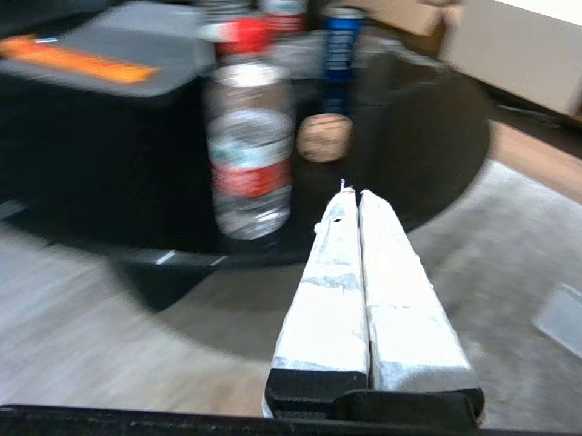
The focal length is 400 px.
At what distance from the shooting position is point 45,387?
71.8 cm

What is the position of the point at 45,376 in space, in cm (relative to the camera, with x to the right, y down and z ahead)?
(-44.3, 28.8, 73.2)

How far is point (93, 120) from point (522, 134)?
154.4 centimetres

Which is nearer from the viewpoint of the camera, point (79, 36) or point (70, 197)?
point (70, 197)

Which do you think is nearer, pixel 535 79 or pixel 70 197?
pixel 70 197

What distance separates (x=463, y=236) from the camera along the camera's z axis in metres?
1.050

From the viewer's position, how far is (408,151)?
56.7 cm

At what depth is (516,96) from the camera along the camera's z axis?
1640 mm

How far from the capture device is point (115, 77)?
0.651 metres

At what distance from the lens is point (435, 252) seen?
3.278 feet

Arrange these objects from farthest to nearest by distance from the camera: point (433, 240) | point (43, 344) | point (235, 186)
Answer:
point (433, 240) > point (43, 344) > point (235, 186)

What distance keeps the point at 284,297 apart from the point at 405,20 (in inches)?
58.85

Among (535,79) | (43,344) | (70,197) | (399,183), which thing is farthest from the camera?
(535,79)

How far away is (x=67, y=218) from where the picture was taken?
42.1cm

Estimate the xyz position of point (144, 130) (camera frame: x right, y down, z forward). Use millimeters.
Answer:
(-201, -121, 558)

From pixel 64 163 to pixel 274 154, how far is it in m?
0.293

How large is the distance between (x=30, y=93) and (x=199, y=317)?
0.494 metres

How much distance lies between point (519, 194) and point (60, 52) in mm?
1251

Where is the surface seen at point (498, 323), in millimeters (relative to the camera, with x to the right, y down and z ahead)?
(470, 240, 847)

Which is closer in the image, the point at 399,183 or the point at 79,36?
the point at 399,183

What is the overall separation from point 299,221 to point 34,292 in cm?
71.5

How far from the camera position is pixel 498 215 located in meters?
1.123

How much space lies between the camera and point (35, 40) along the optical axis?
0.745 meters
